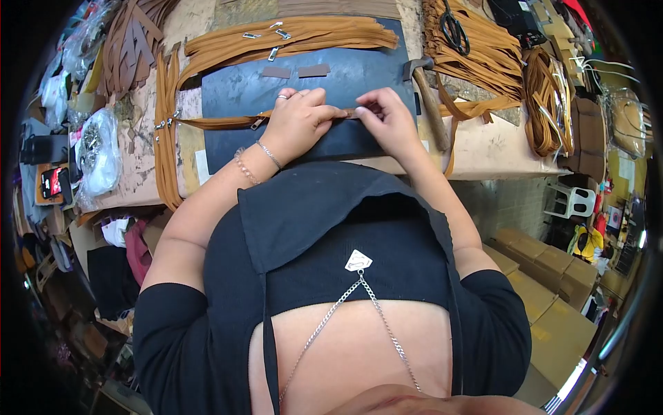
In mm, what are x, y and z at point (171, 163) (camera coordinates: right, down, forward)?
(-336, -84, 327)

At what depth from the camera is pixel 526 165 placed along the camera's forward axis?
0.50 metres

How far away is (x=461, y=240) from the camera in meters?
0.30

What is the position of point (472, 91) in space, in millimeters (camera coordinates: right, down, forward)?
(338, -281, 394)

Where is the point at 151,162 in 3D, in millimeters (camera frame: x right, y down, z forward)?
(-398, -90, 318)

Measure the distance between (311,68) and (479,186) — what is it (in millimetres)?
1585

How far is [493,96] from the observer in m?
0.41

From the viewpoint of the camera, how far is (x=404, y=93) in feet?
1.15

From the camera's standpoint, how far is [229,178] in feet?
0.89

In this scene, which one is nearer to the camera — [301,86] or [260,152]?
[260,152]

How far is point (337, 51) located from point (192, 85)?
0.965 ft

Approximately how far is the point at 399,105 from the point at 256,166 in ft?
0.75

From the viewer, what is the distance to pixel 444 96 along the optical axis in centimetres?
36.2

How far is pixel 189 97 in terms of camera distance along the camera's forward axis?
30.5 centimetres

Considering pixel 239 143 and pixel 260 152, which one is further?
pixel 239 143

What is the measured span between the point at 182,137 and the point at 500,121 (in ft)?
2.56

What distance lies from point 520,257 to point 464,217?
60.97 inches

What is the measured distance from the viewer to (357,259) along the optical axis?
18.9cm

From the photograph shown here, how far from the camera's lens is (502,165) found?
479mm

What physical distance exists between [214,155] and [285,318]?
310 mm
